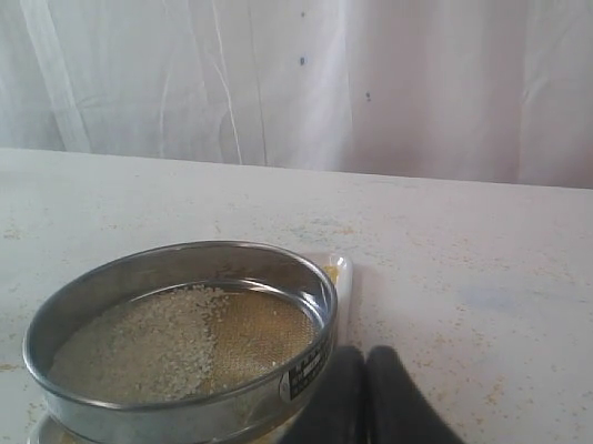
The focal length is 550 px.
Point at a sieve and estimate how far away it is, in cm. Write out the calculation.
Position in the image: (205, 424)
Opposite edges: (43, 393), (337, 305)
Span in pixels = sqrt((337 - 43)^2 + (393 - 305)^2) = 307 px
Physical span: about 18.5 cm
Depth = focal length * physical span / span in pixels = 550 * 18.5 / 307 = 33.1 cm
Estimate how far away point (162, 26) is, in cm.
83.4
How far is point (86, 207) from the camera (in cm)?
70.3
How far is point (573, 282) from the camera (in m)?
0.505
